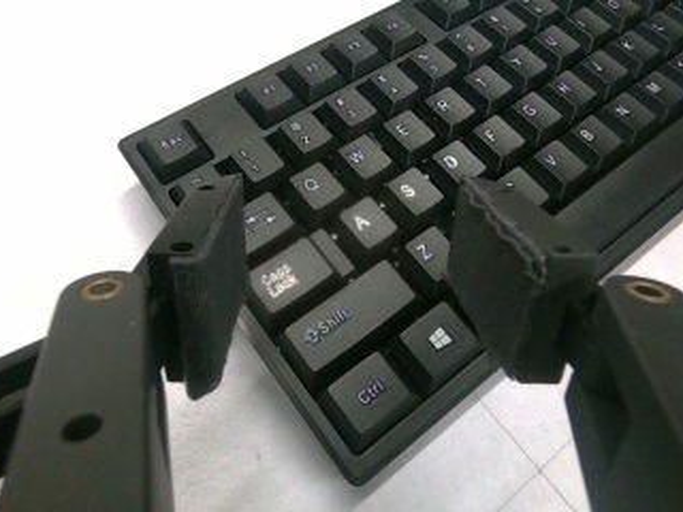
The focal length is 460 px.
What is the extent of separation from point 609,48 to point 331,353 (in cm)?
16.0

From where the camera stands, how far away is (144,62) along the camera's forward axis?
0.187 meters

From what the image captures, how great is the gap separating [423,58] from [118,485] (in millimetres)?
164

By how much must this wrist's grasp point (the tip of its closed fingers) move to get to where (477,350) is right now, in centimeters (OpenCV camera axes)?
(3.7, 3.0, 1.9)

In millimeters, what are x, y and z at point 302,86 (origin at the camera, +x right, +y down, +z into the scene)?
(-14, -59, 161)

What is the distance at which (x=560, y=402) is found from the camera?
0.138 metres

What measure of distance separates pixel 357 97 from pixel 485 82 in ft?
0.152

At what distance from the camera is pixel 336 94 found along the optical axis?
158mm

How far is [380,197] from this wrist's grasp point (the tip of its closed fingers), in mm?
42

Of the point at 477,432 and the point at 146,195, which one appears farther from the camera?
the point at 146,195

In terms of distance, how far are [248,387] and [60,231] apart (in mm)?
84

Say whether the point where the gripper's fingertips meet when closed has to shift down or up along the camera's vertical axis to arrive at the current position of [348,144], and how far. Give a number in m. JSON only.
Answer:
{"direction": "up", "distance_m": 0.033}

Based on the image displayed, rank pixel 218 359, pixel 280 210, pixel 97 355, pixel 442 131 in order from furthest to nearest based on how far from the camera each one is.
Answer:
1. pixel 442 131
2. pixel 280 210
3. pixel 218 359
4. pixel 97 355

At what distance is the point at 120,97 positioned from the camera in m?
0.178

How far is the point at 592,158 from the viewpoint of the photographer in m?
0.158

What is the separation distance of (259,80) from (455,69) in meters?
0.070

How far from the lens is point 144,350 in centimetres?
6.4

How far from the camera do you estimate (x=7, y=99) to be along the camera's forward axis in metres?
0.174

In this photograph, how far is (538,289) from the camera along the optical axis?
77 mm

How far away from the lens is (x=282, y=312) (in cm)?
12.5

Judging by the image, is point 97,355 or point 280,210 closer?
point 97,355

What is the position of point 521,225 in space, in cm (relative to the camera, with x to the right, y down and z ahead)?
(3.3, -0.6, 8.7)

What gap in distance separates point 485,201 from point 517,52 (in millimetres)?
106

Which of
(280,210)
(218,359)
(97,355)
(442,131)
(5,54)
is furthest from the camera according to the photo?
(5,54)

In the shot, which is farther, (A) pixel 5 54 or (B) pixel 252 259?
(A) pixel 5 54

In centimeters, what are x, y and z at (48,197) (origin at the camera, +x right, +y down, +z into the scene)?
(-10.2, -2.1, 15.6)

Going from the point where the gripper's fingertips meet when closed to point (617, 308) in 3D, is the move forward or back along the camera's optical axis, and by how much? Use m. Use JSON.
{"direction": "back", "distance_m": 0.037}
